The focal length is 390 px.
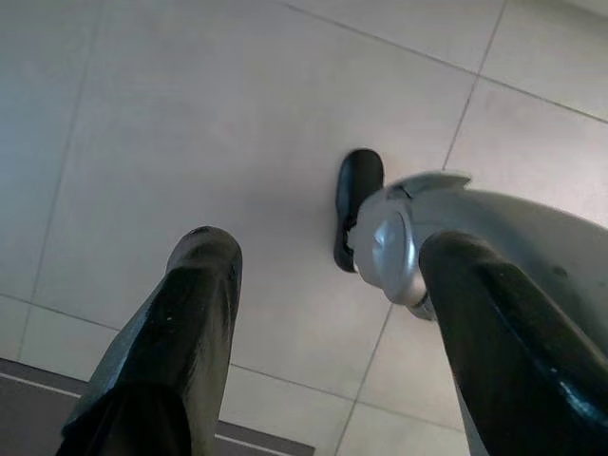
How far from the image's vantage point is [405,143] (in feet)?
1.984

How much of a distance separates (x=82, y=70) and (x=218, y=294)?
66.3 centimetres

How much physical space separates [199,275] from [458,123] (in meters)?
0.615

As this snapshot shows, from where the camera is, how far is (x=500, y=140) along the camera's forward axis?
0.608 meters

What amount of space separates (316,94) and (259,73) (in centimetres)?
9.2

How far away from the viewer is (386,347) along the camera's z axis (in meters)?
0.660

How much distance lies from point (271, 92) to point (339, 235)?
0.243 m

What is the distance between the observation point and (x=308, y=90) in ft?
1.945

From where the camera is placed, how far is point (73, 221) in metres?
0.630

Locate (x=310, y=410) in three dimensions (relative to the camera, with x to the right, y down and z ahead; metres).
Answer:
(0.005, 0.323, 0.678)

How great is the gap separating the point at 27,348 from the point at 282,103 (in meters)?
0.595

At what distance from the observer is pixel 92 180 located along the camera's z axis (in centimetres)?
61.7

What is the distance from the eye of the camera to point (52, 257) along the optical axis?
64.1 cm

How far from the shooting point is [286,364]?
2.202 ft

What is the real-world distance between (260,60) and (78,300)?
50.1 cm

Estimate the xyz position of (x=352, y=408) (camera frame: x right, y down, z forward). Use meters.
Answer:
(0.081, 0.322, 0.686)

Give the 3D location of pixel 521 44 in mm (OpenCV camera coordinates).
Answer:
(328, -281, 591)

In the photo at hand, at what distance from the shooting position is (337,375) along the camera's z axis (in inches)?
26.59
